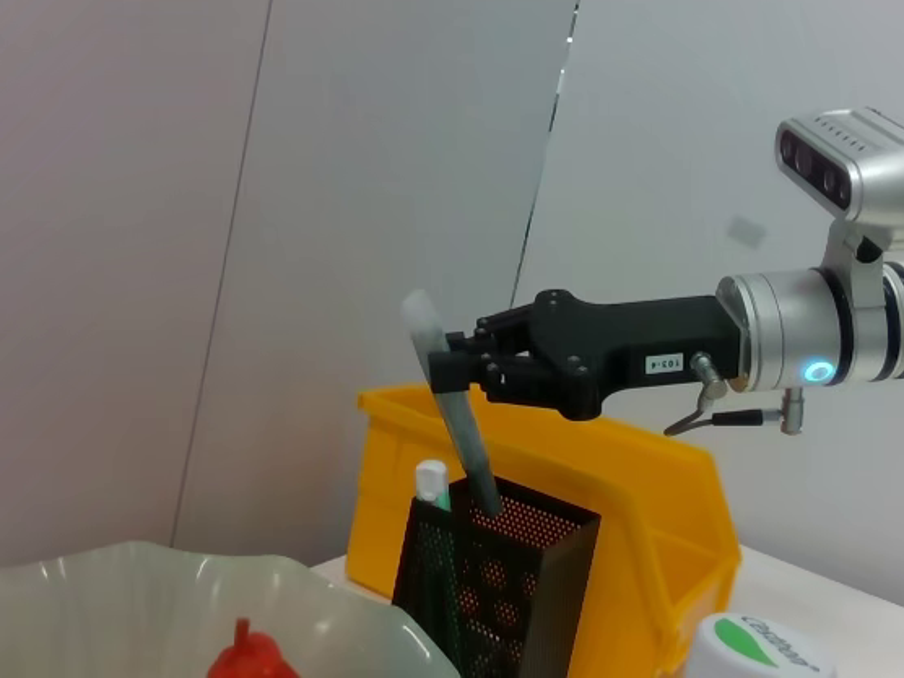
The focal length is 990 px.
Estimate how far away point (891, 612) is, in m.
0.758
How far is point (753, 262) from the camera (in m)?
0.857
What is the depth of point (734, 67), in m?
0.854
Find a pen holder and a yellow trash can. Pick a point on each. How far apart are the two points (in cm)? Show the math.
Pen holder: at (493, 587), depth ≈ 44.2 cm
Yellow trash can: at (641, 548), depth ≈ 51.0 cm
Gap across the image ≈ 7.5 cm
Depth gap = 51.0 − 44.2 = 6.8 cm
Distance = √(gap across the image² + depth gap²) = √(7.5² + 6.8²) = 10.1 cm
